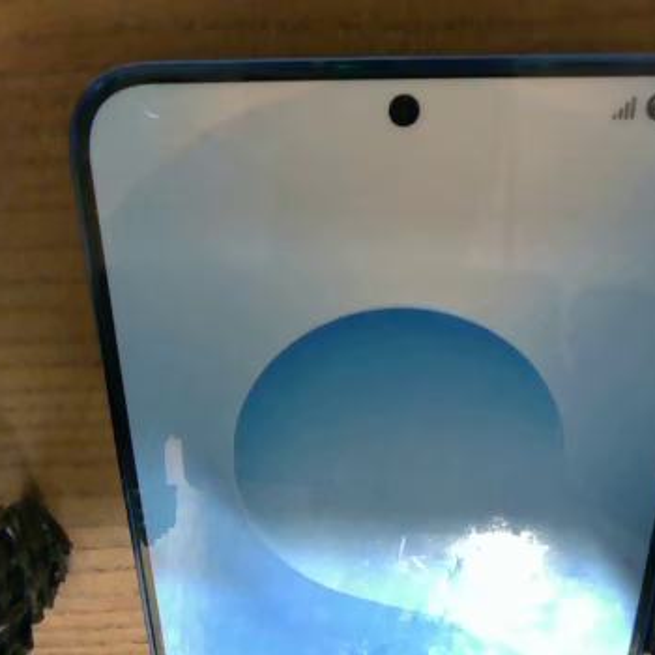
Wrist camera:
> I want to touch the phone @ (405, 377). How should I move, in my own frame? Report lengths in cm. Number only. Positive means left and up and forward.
(-0.9, 3.4, -0.4)
